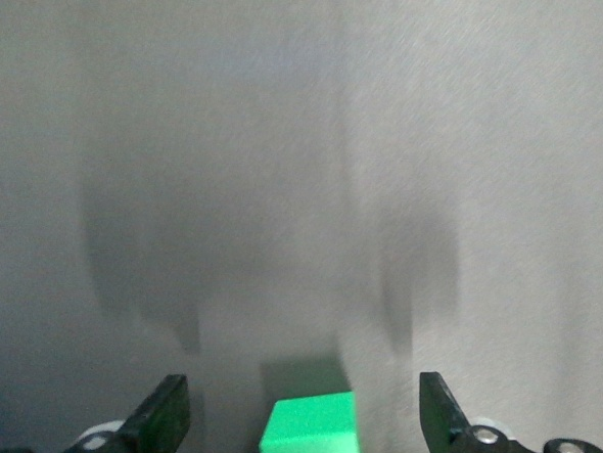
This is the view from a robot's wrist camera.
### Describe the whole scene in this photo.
A bright green block sits at the bottom edge of the view, between two black gripper fingers with metal screws. The rest of the photo is a plain grey surface with soft, blurry shadows across it.

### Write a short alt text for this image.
A robot gripper's black fingers on either side of a green block on a grey surface.

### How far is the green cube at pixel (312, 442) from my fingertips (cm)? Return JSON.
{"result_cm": 2.7}

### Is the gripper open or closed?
Open

